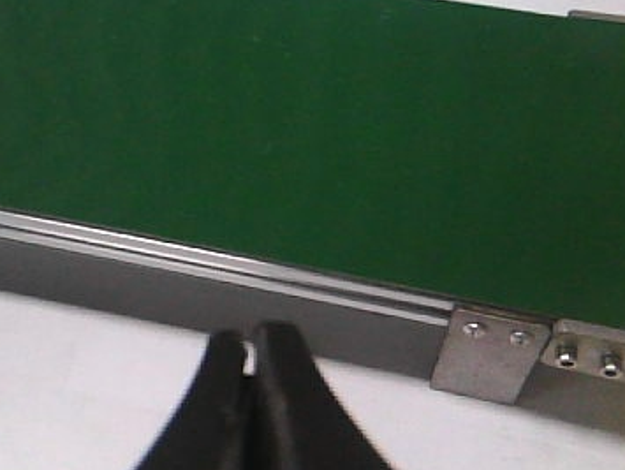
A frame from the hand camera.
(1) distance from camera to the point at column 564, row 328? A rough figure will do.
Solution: 30 centimeters.
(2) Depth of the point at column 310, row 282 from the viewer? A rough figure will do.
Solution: 31 centimeters.
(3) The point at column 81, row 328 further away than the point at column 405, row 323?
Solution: Yes.
